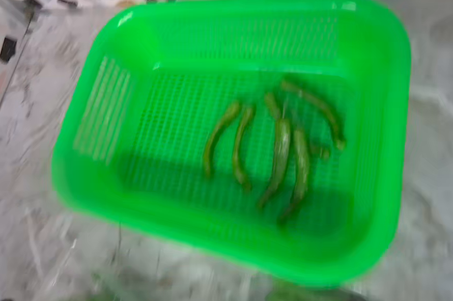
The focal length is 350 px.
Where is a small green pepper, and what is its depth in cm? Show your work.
Pixel: (232, 113)
Edge pixels: (204, 171), (234, 101)
Size in the image = √((234 − 204)² + (171 − 101)²) = 76 px
Actual size ≈ 9.4 cm
Depth = focal length × actual size ÷ size in the image = 350 × 9.4 ÷ 76 = 43.3 cm
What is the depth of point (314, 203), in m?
0.391
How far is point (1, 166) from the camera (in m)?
0.613
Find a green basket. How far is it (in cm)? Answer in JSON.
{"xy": [177, 59], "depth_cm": 53.0}
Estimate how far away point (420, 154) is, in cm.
36.9
